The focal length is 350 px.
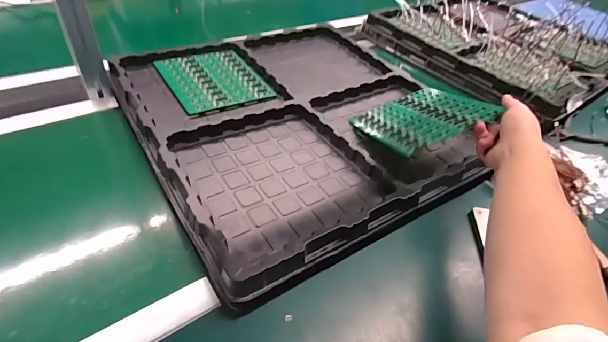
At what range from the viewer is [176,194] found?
0.472m

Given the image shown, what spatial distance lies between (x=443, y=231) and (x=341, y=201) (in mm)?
210

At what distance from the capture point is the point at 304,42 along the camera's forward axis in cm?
86.4

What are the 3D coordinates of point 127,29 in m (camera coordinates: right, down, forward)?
(-0.579, -0.464, 1.158)

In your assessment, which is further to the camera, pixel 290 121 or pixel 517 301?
pixel 290 121

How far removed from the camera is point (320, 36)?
0.897 m

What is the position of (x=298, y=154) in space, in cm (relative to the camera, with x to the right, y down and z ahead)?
(-0.8, -2.6, 56.3)

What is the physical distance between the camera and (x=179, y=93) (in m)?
0.646

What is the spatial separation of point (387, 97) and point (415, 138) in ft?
0.717

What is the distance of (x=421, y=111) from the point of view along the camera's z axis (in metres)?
0.589

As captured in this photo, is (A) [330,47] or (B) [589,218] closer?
(B) [589,218]

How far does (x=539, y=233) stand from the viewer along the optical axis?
1.015 ft

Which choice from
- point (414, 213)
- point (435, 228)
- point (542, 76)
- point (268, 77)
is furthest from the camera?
point (542, 76)

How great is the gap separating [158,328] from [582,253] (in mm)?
416

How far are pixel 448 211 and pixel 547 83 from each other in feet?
1.437

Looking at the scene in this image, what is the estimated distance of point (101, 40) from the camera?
1.291 meters

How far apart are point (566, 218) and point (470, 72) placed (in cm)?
57.5

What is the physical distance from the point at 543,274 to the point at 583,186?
43.2 centimetres

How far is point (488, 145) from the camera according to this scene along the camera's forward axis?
493 mm

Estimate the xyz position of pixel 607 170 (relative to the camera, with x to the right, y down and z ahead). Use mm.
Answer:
(552, 0, 643)

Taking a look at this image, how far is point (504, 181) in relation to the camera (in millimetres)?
392

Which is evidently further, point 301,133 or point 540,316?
point 301,133

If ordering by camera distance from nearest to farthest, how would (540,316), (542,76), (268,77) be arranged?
(540,316)
(268,77)
(542,76)
